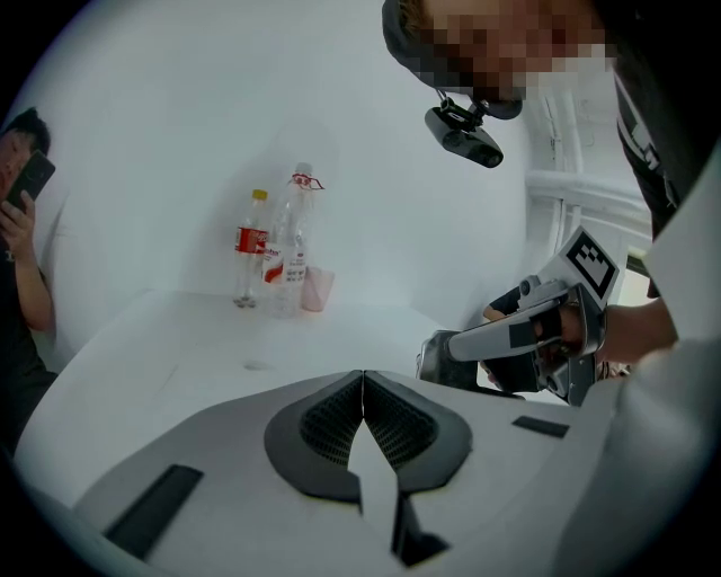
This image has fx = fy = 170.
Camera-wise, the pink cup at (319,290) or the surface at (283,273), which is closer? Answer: the surface at (283,273)
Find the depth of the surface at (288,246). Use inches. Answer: Roughly 12 in from the viewpoint.
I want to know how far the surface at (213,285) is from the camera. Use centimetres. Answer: Estimated at 30 cm.
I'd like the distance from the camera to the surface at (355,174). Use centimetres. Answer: Maybe 37 cm.
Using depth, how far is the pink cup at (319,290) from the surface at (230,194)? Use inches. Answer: About 11 in, straight-line.
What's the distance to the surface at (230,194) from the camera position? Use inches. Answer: The surface at (230,194) sits about 11 in away.
